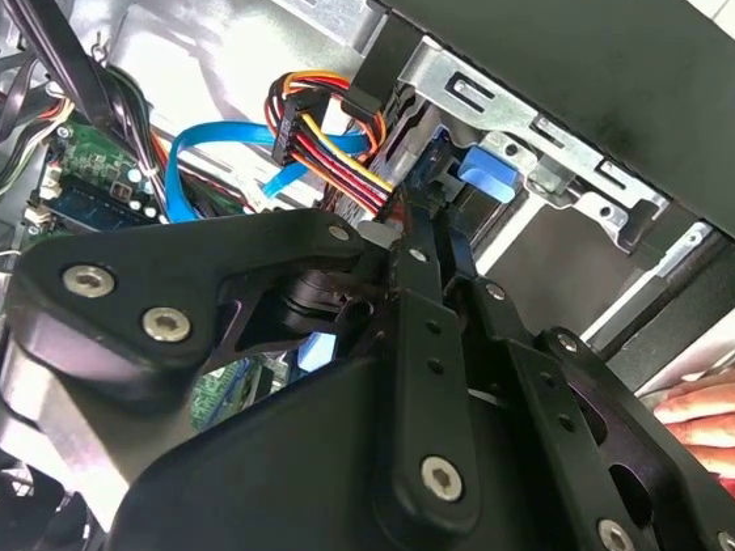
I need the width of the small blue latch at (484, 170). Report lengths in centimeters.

1 centimeter

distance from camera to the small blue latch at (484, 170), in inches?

About 6 inches.

